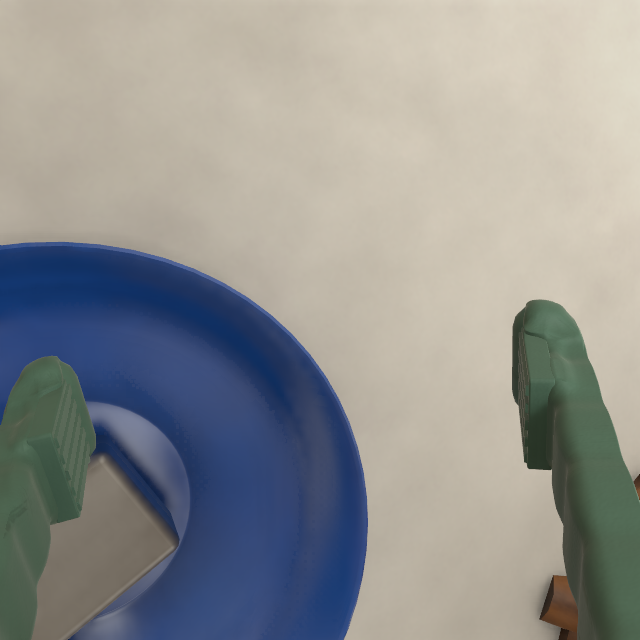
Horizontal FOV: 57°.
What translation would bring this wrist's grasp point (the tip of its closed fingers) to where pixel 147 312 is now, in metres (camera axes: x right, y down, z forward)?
(-0.087, -0.021, 0.145)

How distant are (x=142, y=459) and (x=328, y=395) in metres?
0.124

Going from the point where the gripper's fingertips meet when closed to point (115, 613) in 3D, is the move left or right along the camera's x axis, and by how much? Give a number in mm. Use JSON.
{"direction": "left", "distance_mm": 114}

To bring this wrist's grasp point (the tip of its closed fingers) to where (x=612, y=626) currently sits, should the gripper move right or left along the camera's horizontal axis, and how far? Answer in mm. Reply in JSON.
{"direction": "right", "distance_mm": 45}

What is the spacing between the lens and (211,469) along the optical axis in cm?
35.9

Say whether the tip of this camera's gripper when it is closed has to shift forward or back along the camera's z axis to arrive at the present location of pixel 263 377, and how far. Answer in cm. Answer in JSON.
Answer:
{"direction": "forward", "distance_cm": 16.3}

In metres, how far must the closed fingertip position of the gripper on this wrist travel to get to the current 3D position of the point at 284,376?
0.151

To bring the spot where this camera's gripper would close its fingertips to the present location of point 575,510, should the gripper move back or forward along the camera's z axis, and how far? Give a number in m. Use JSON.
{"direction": "back", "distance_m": 0.076}

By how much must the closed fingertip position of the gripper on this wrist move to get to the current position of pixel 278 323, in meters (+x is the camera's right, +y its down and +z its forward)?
(-0.014, -0.015, 0.121)

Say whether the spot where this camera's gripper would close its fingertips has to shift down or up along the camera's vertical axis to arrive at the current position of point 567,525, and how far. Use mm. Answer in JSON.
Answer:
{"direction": "down", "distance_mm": 20}

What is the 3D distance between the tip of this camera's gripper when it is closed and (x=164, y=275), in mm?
134

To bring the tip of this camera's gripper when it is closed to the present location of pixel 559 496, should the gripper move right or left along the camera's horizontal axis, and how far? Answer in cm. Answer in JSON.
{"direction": "right", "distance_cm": 5.6}

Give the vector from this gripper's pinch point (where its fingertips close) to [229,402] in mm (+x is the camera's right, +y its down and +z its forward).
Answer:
(-47, 32, 175)

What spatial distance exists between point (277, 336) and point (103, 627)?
0.205 metres

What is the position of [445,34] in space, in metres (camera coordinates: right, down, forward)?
(0.088, -0.200, 0.412)

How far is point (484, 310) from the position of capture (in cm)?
43.9

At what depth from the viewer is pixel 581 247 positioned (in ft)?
1.537

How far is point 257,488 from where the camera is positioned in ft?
1.185

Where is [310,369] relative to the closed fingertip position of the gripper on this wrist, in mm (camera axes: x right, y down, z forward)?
(2, 9, 131)

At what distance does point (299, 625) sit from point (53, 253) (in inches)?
9.63
